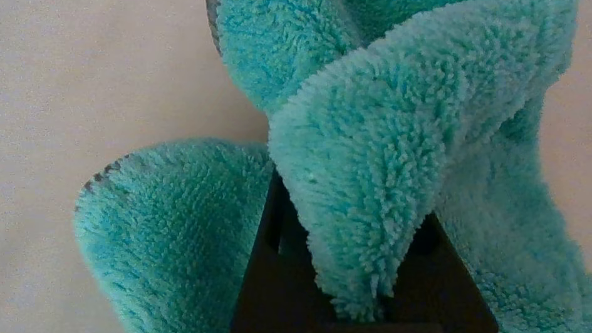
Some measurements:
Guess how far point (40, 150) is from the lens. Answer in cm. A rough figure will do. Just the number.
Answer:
14
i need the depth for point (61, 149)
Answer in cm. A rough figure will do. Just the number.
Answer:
14
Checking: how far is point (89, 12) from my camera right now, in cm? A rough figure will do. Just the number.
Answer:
15
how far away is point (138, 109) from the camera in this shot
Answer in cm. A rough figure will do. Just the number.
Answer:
14
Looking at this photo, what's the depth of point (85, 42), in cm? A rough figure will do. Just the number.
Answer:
15
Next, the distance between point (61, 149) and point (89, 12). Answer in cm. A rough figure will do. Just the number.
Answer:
6
